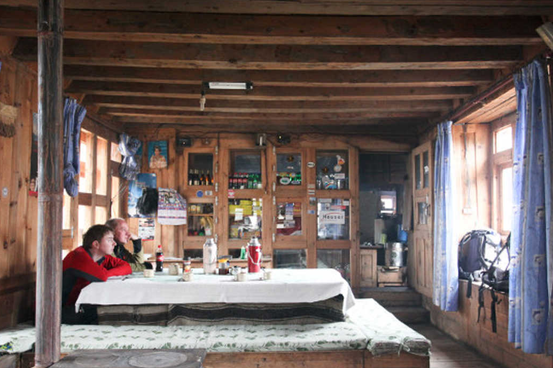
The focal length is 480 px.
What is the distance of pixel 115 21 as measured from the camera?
379 centimetres

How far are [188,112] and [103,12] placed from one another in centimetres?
292

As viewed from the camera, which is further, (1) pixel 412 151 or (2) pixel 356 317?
(1) pixel 412 151

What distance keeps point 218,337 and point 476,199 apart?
14.1 ft

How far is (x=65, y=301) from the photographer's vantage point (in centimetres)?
417

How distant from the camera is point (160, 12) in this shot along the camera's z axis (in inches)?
152

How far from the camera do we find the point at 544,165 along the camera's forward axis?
4.06m

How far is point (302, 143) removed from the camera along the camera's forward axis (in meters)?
7.67

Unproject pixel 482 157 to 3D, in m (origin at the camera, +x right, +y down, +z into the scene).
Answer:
(2.76, -0.36, 6.53)

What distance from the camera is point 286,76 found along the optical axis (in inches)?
203

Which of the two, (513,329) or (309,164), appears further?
(309,164)

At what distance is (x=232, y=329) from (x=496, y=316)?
2.96 metres

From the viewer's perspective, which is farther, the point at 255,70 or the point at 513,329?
the point at 255,70

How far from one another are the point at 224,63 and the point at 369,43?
1362 millimetres

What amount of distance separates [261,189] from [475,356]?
377 cm

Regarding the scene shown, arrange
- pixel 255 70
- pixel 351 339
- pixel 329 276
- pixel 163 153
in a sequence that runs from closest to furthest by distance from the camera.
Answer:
pixel 351 339
pixel 329 276
pixel 255 70
pixel 163 153

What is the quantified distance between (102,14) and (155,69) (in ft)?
4.21

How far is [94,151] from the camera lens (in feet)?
20.6

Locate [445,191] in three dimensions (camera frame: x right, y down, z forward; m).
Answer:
(2.17, 0.10, 6.21)

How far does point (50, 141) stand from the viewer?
8.81 ft

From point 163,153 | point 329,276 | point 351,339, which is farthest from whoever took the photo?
point 163,153

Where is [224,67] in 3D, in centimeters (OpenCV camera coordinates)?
(-51, -113, 469)

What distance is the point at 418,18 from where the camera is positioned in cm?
398
